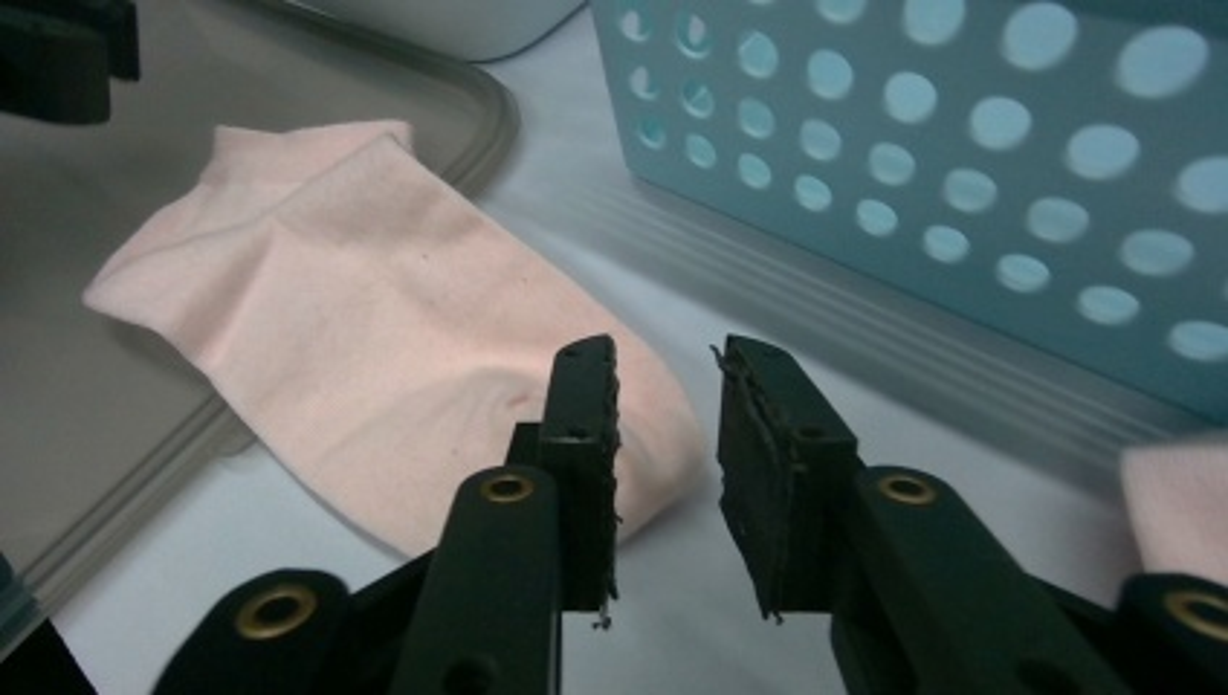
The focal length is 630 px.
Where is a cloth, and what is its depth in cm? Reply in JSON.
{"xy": [369, 317], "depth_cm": 15.8}
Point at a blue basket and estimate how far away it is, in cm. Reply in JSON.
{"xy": [974, 143], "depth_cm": 10.8}
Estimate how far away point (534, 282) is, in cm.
15.7
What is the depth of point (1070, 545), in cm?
11.6
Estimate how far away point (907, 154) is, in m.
0.12
